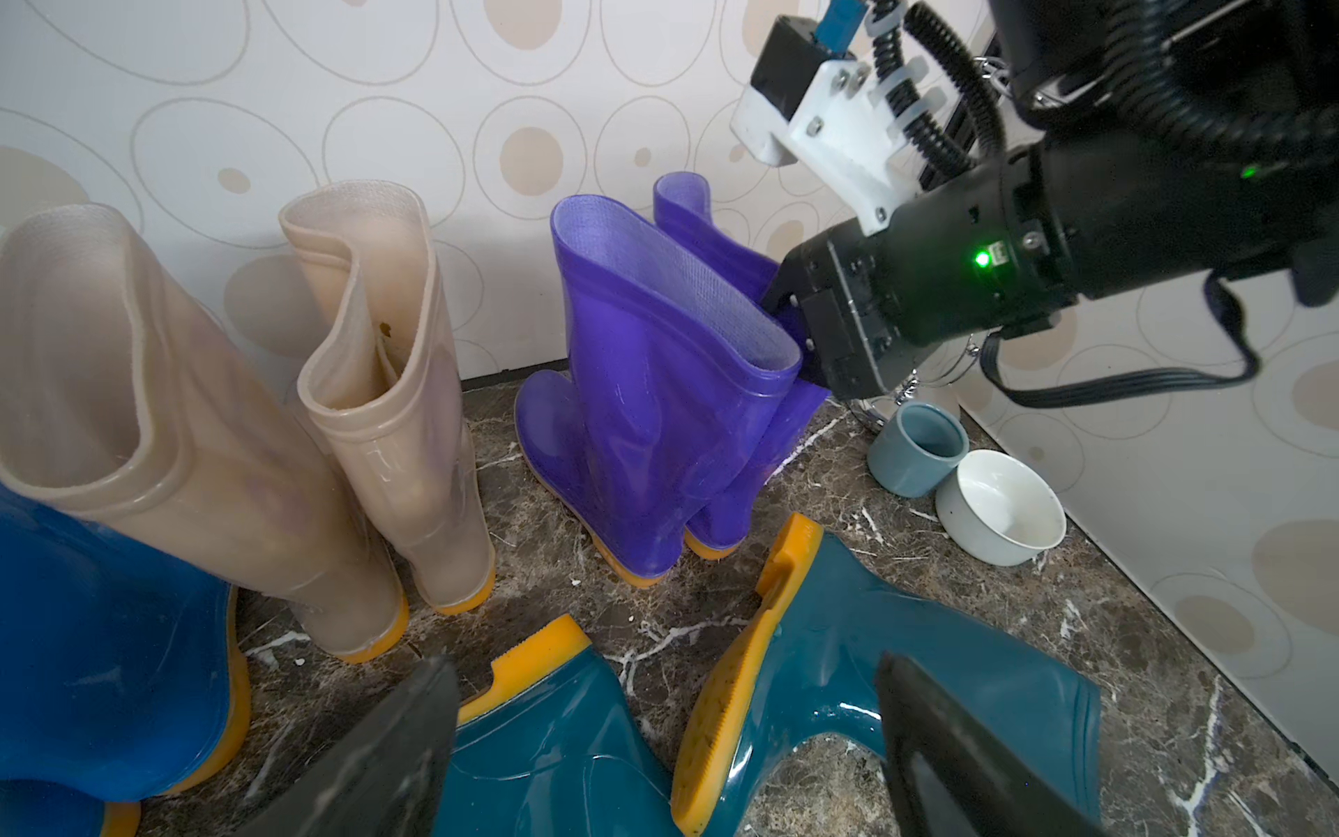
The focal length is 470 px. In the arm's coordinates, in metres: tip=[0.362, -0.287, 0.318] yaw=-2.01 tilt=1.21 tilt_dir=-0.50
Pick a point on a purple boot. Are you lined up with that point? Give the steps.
Purple boot: at (639, 437)
Spot straight below the gripper: (597, 810)
Gap right in the image ≈ 0.002 m
Gap up in the image ≈ 0.151 m
Image right, in the arm's axes = (cos(yaw), sin(yaw)) = (cos(-2.01), sin(-2.01)) = (-0.425, -0.905)
Image up, in the arm's axes = (-sin(yaw), cos(yaw)) = (0.905, -0.425)
Move = gap right × image right + gap up × image up = 0.002 × (-0.425, -0.905) + 0.151 × (0.905, -0.425) = (0.136, -0.066) m
Target = tip + move = (0.362, -0.287) + (0.136, -0.066) = (0.498, -0.353) m
Length of the move = √(0.136² + (-0.066)²) = 0.151 m
Lined up (within 0.02 m)? 0.151 ≥ 0.02, so no
